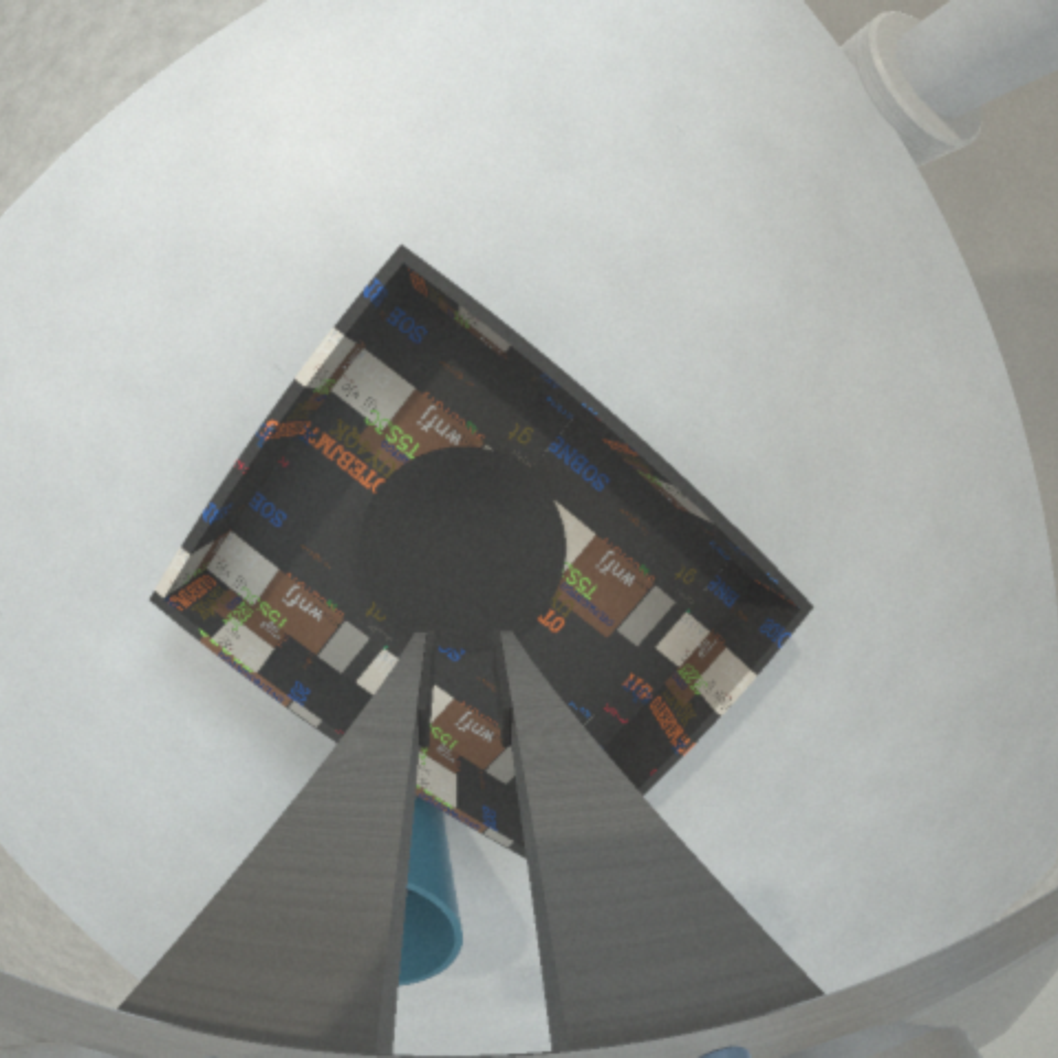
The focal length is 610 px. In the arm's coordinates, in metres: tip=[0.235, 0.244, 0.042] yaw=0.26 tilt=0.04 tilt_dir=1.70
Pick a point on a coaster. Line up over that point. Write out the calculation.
Coaster: at (461, 545)
Going straight down, the gripper lands at: (459, 534)
Offset right in the picture: about 0.001 m
Offset up in the picture: about -0.005 m
Picture right, in the arm's axes = (cos(yaw), sin(yaw)) = (cos(0.26), sin(0.26)) = (0.966, 0.257)
Picture up, in the arm's axes = (-sin(yaw), cos(yaw)) = (-0.257, 0.966)
Move = offset right * picture right + offset up * picture up = 0.001 * (0.966, 0.257) + (-0.005) * (-0.257, 0.966) = (0.002, -0.005) m
New position = tip + move = (0.235, 0.244) + (0.002, -0.005) = (0.237, 0.239) m
Length of the move = sqrt(0.002^2 + (-0.005)^2) = 0.005 m
Lined up to begin with (within 0.02 m)? 0.005 < 0.02, so yes
